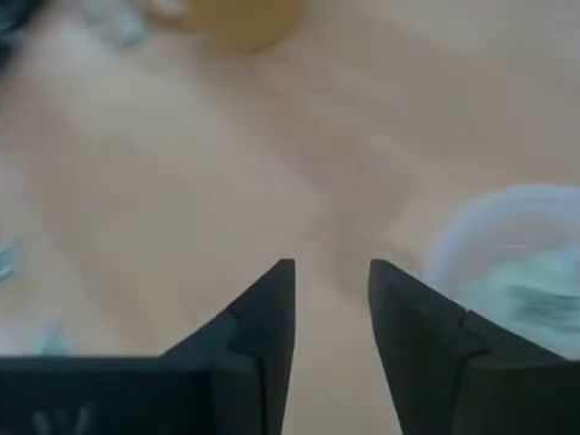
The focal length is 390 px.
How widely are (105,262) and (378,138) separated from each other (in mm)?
253

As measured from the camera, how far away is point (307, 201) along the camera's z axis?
0.948 feet

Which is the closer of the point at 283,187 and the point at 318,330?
the point at 318,330

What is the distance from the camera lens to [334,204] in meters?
0.281

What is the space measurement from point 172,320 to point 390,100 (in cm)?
23.5

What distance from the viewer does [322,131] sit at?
11.89 inches

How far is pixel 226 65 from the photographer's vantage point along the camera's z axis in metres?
0.357

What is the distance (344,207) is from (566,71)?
16.8 centimetres

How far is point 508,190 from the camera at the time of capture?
242 mm

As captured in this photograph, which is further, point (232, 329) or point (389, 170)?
point (389, 170)

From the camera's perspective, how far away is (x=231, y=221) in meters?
0.308

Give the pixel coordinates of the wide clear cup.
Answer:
(541, 272)

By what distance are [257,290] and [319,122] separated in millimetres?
241

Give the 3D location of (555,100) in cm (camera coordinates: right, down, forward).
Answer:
(17.1, -7.5, 24.7)

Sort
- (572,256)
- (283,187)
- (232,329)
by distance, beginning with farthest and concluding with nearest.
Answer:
(283,187) > (572,256) > (232,329)

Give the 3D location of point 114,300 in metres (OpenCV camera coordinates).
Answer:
(-0.147, 0.069, 0.326)

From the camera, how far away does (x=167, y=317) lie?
304 mm

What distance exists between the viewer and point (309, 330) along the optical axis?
26.2 centimetres
